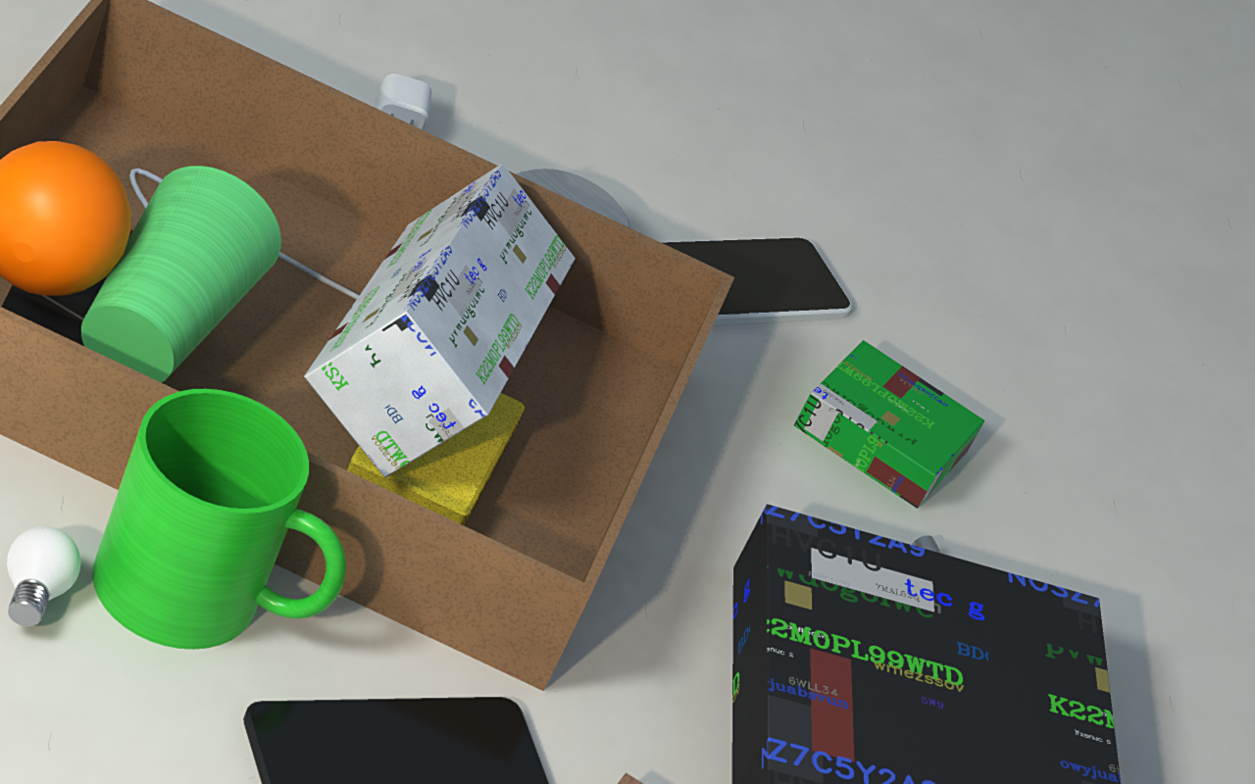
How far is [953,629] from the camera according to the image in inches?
68.33

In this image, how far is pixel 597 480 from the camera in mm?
1803

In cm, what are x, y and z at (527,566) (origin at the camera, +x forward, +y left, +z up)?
(162.7, 5.1, -8.8)

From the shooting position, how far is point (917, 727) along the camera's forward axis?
166.9 cm

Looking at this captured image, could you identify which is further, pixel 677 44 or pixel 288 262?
pixel 677 44

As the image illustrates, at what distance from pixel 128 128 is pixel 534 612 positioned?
436mm

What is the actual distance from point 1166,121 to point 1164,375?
297 millimetres

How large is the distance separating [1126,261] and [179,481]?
2.524 ft

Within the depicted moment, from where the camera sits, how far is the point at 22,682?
1556 mm

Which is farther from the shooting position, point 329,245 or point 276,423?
point 329,245

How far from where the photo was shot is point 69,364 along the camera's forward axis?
1.633 metres

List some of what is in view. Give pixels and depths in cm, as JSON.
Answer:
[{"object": "box", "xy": [888, 423], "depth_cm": 188.9}, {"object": "mug", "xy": [200, 548], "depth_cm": 156.0}]

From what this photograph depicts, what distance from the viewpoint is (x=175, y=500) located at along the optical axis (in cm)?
154.6

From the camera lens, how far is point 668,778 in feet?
5.437

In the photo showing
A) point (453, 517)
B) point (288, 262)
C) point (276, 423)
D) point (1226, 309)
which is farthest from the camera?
point (1226, 309)

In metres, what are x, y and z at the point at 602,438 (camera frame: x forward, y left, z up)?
(1.831, 0.014, -0.026)

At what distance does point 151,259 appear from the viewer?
5.498 feet

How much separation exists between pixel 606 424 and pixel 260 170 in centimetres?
26.0
